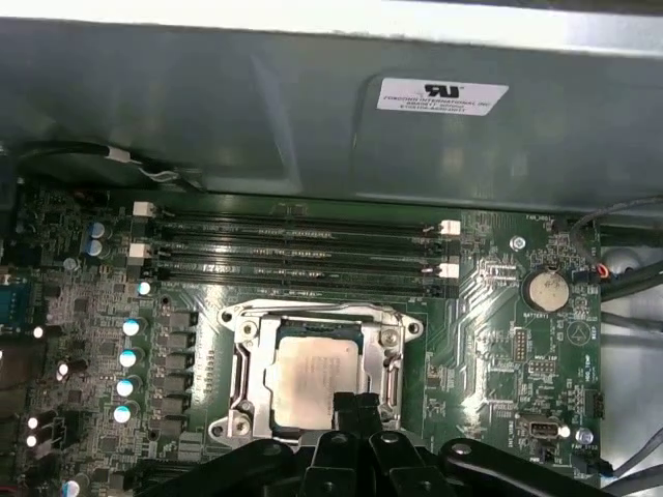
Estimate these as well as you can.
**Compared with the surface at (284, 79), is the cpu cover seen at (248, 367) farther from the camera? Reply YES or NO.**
YES

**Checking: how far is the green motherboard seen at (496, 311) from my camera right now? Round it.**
21 cm

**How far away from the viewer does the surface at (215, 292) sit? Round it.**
21 cm

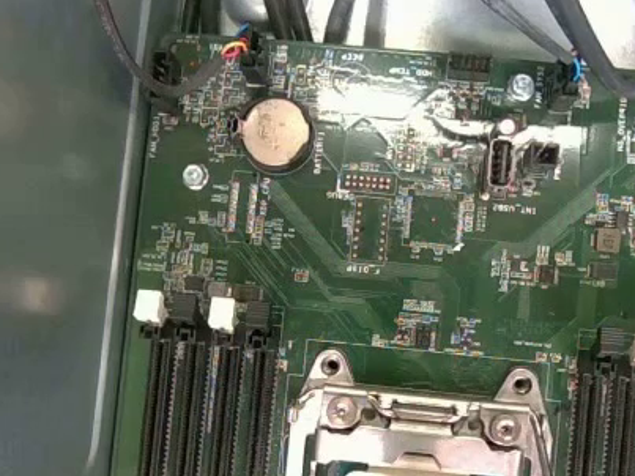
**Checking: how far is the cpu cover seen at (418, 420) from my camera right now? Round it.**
17 cm

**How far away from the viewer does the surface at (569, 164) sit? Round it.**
18 cm

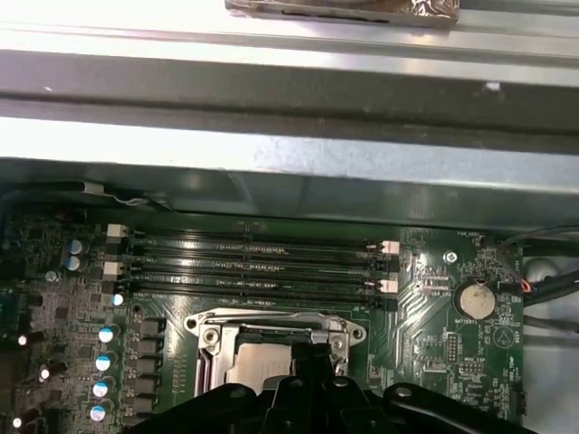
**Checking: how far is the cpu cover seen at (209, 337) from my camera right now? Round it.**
20 cm

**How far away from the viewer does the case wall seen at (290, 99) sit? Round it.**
6 cm

